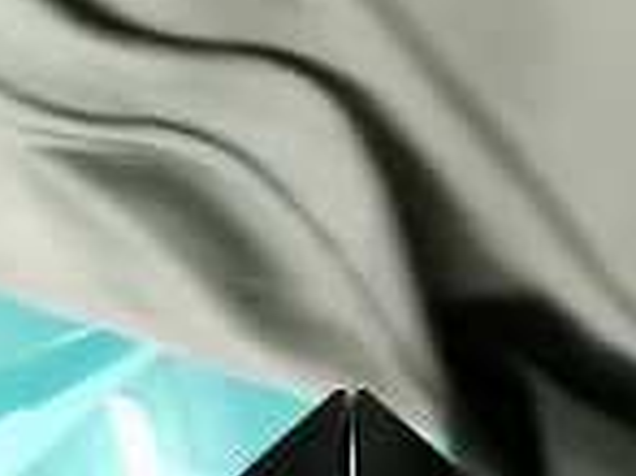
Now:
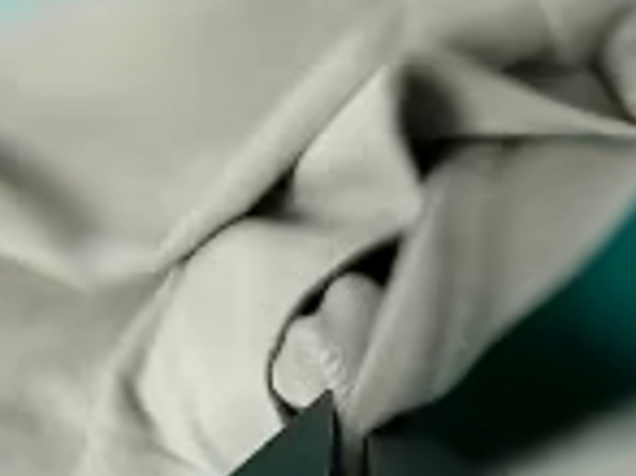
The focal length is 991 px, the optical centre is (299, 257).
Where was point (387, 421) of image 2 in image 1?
on the gripper
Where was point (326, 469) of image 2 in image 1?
on the gripper
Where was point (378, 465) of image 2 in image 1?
on the gripper
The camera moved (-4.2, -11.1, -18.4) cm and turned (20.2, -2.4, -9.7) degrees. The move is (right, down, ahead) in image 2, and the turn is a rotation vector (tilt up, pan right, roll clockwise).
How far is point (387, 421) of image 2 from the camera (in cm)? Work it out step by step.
In image 1: it moves with the camera, so can't triangulate
Depth by eye: about 14.6 cm
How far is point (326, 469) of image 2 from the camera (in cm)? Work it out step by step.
In image 1: it moves with the camera, so can't triangulate
Depth by eye: about 13.0 cm
